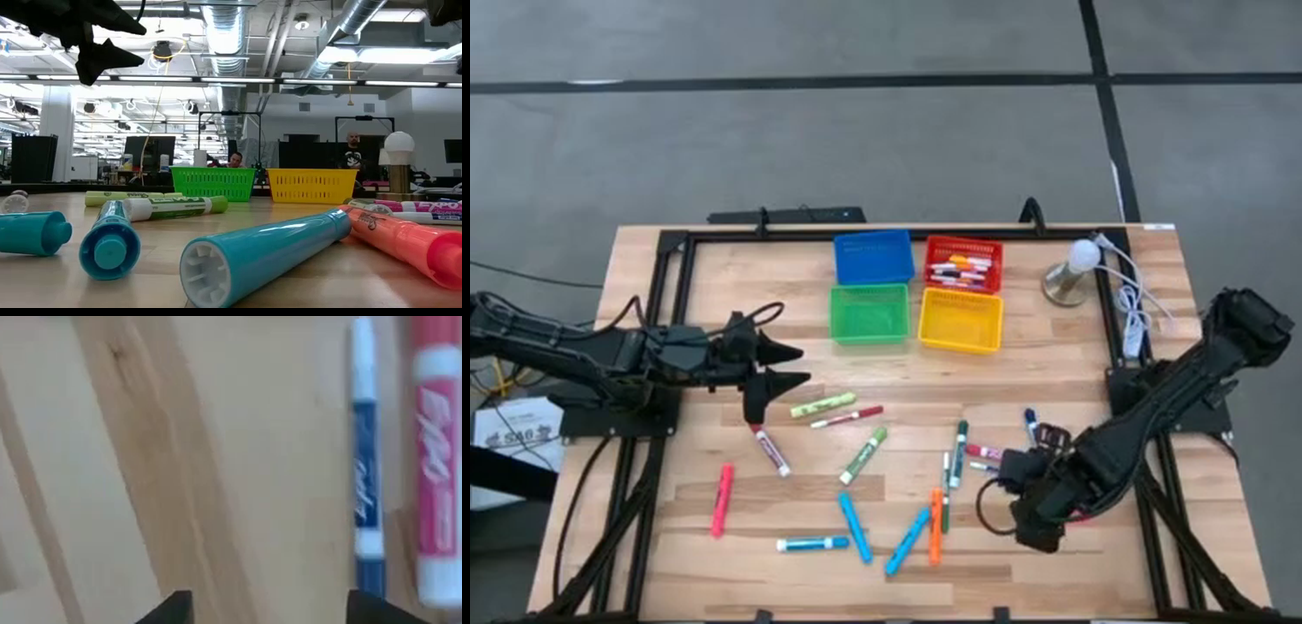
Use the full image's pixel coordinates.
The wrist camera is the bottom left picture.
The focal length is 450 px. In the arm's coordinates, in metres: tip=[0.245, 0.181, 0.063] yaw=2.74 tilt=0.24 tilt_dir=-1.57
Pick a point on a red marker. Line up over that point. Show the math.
Red marker: at (437, 484)
Spot straight below the gripper: (270, 548)
Gap right in the picture ≈ 0.059 m
Gap up in the picture ≈ 0.026 m
Picture right, in the arm's axes = (cos(yaw), sin(yaw)) = (cos(2.74), sin(2.74)) = (-0.920, 0.391)
Picture up, in the arm's axes = (-sin(yaw), cos(yaw)) = (-0.391, -0.920)
Move = gap right × picture right + gap up × picture up = 0.059 × (-0.920, 0.391) + 0.026 × (-0.391, -0.920) = (-0.064, -0.001) m
Goal = tip + move = (0.245, 0.181) + (-0.064, -0.001) = (0.181, 0.180) m
Distance to move = √((-0.064)² + (-0.001)²) = 0.064 m
Lined up before the move (within 0.02 m)? 0.064 ≥ 0.02, so no
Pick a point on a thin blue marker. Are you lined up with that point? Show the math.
Thin blue marker: at (365, 470)
Spot straight below the gripper: (270, 548)
Gap right in the picture ≈ 0.035 m
Gap up in the picture ≈ 0.031 m
Picture right, in the arm's axes = (cos(yaw), sin(yaw)) = (cos(2.74), sin(2.74)) = (-0.920, 0.391)
Picture up, in the arm's axes = (-sin(yaw), cos(yaw)) = (-0.391, -0.920)
Move = gap right × picture right + gap up × picture up = 0.035 × (-0.920, 0.391) + 0.031 × (-0.391, -0.920) = (-0.044, -0.015) m
Goal = tip + move = (0.245, 0.181) + (-0.044, -0.015) = (0.201, 0.166) m
Distance to move = √((-0.044)² + (-0.015)²) = 0.046 m
Lined up (within 0.02 m)? 0.046 ≥ 0.02, so no
